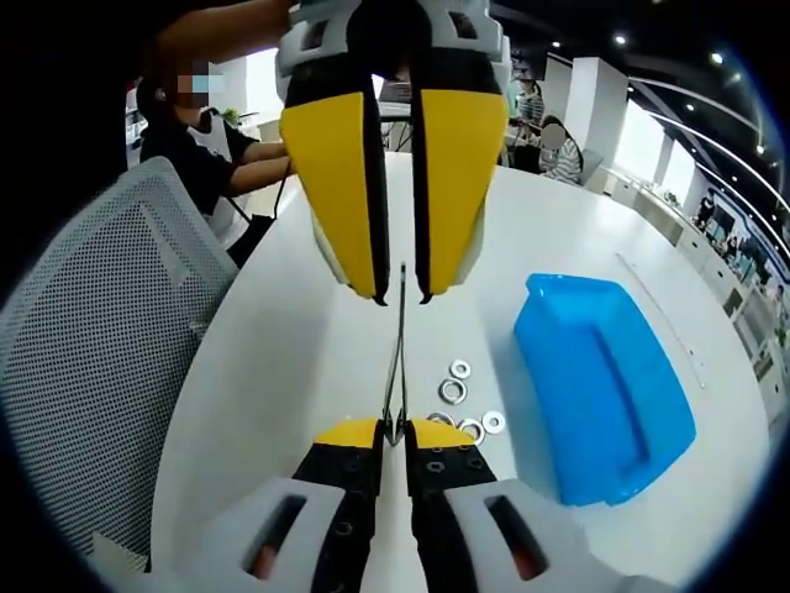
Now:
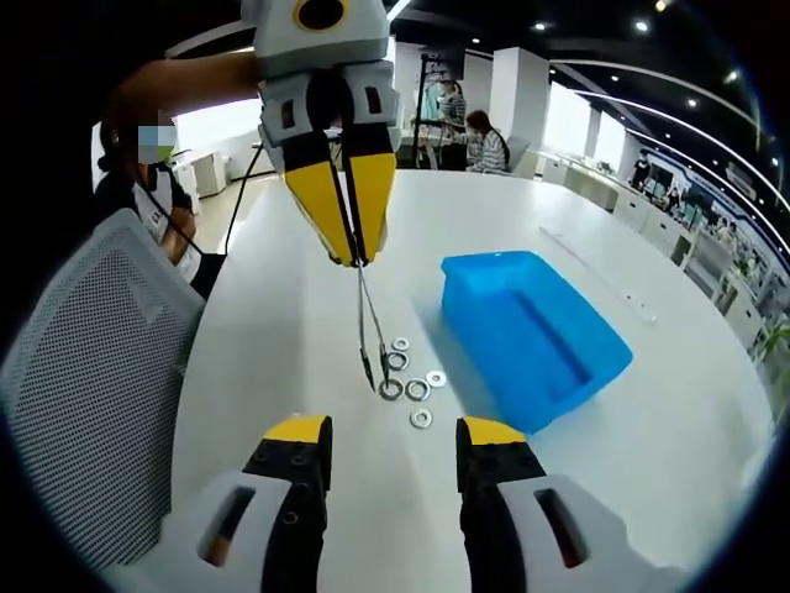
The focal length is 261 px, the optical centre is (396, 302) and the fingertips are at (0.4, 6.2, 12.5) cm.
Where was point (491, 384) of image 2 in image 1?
[554, 443]
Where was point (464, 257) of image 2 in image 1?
[552, 277]
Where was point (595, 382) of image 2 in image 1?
[659, 463]
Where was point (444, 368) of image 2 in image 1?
[506, 411]
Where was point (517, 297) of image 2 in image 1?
[596, 335]
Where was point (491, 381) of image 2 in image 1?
[554, 438]
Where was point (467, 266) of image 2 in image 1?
[553, 287]
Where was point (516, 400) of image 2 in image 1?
[577, 469]
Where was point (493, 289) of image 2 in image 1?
[574, 321]
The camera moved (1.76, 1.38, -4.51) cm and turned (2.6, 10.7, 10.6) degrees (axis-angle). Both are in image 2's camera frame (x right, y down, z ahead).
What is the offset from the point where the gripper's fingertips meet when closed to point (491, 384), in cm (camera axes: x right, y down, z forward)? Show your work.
In image 1: (554, 443)
Lens distortion: too large to triangulate
Depth by eye ≈ 18.9 cm
Right of the camera ≈ 7.5 cm
Down from the camera ≈ 6.5 cm
From the fingertips = (right, down, depth) - fingertips = (7.5, 6.5, 18.9) - (0.4, 6.2, 12.5) = (7.1, 0.3, 6.4) cm
Between the fingers? no
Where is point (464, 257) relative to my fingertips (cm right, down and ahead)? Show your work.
In image 1: (552, 277)
Lens distortion: too large to triangulate
Depth by eye ≈ 24.3 cm
Right of the camera ≈ 6.6 cm
Down from the camera ≈ -4.3 cm
From the fingertips = (right, down, depth) - fingertips = (6.6, -4.3, 24.3) - (0.4, 6.2, 12.5) = (6.2, -10.5, 11.8) cm
Between the fingers? no
